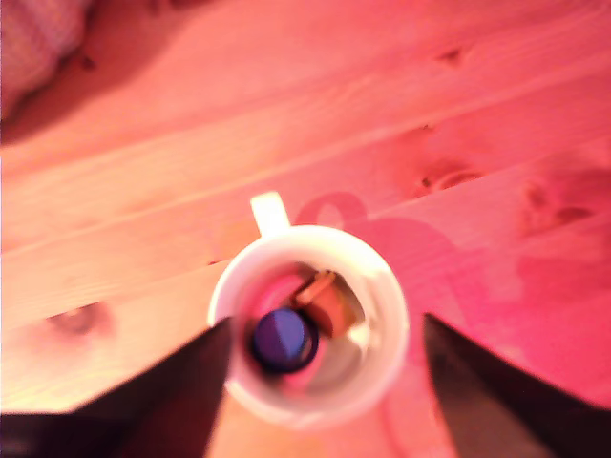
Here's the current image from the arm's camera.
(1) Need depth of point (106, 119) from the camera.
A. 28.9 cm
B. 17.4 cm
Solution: A.
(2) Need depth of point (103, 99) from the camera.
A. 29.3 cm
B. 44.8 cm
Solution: A.
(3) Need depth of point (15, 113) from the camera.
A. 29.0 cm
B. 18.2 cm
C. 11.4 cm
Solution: A.
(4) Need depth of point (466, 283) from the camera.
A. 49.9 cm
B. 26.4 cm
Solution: B.
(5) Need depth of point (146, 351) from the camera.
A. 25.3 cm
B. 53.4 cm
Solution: A.
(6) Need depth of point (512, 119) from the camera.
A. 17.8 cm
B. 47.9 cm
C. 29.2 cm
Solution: C.
